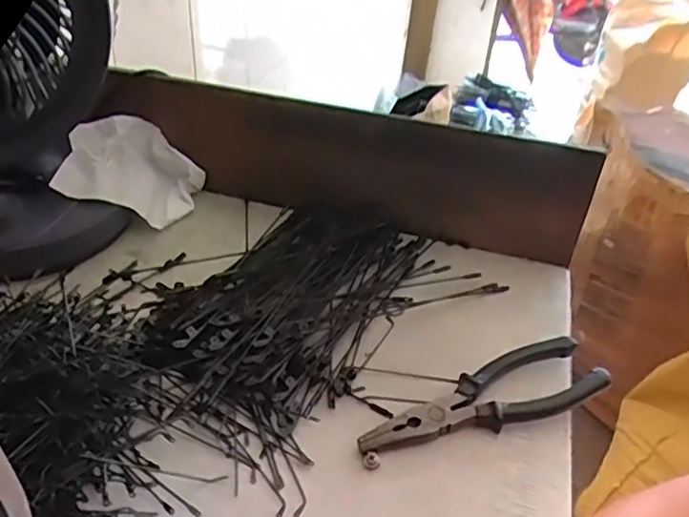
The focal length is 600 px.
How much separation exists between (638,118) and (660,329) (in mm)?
431

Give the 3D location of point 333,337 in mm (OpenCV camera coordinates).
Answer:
(-8, 60, 454)

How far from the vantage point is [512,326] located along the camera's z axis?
485mm

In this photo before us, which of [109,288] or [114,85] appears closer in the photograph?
[109,288]

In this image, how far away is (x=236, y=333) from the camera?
42.4 cm

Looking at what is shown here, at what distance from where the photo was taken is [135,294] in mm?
485

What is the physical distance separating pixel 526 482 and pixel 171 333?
0.254 metres

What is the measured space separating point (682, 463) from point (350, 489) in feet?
3.015

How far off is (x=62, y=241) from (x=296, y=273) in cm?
19.8

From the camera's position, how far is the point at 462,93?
1930 millimetres

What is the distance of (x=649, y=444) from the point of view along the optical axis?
111.4 cm

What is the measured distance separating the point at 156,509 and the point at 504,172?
39.9 cm

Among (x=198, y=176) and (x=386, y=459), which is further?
(x=198, y=176)

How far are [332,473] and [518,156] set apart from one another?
31.7cm

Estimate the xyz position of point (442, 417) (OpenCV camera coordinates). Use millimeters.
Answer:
(64, 104, 392)

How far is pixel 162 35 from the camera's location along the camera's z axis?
92.1 cm

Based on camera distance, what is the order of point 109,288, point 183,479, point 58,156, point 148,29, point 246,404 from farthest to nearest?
1. point 148,29
2. point 58,156
3. point 109,288
4. point 246,404
5. point 183,479

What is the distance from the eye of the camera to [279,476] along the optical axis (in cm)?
36.4

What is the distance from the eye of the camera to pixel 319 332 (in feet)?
1.450

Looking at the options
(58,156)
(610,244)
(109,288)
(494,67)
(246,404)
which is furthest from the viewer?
(494,67)

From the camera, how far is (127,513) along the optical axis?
13.27 inches

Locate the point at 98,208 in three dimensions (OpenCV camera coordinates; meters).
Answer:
(-0.212, -0.043, 0.518)

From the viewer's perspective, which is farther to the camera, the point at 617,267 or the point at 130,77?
the point at 617,267
